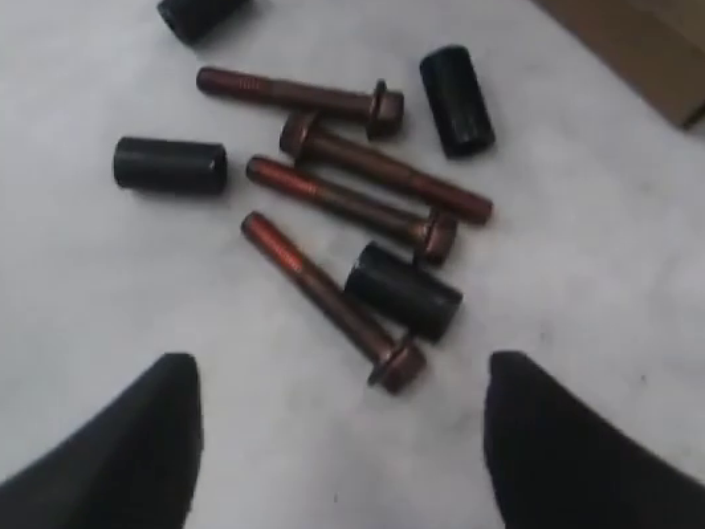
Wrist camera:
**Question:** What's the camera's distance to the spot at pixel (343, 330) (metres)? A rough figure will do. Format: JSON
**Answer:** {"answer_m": 0.20}

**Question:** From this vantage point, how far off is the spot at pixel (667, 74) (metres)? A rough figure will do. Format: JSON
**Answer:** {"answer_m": 0.21}

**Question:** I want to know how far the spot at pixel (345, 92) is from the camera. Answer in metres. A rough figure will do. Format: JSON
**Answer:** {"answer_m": 0.22}

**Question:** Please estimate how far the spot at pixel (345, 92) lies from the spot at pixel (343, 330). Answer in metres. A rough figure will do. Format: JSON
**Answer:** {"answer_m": 0.08}

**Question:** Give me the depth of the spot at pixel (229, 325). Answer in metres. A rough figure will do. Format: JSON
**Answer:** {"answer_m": 0.21}

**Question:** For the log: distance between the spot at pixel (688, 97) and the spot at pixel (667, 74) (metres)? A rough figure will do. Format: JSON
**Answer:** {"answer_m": 0.01}

